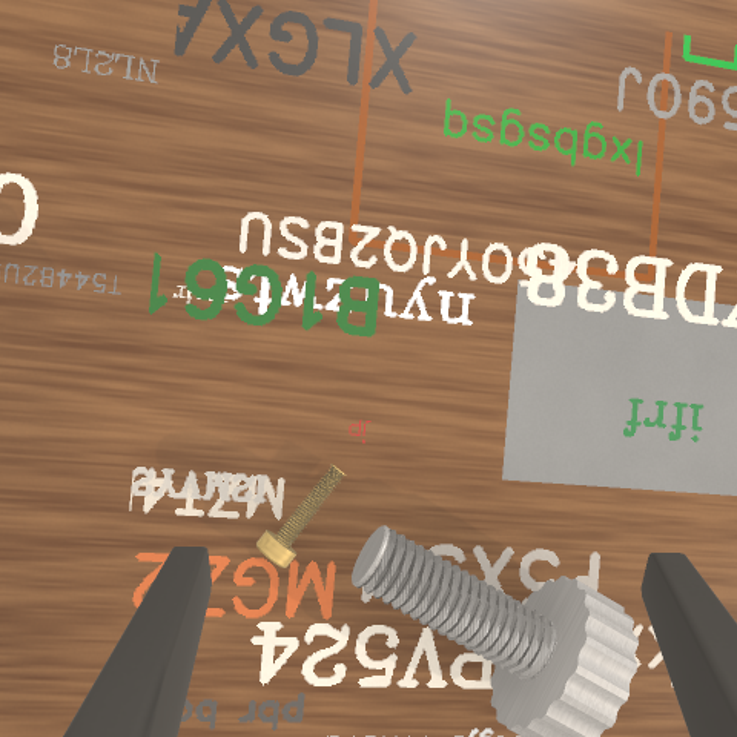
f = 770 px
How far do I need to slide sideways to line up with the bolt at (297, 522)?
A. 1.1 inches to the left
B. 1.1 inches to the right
A.
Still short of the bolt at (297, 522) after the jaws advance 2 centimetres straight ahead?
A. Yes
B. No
A.
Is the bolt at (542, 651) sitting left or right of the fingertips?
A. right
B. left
A.
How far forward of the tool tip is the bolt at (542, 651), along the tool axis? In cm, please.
1.9 centimetres.
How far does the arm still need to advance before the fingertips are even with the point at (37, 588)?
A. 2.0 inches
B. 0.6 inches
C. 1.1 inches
C.
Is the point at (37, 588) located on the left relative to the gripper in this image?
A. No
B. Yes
B.
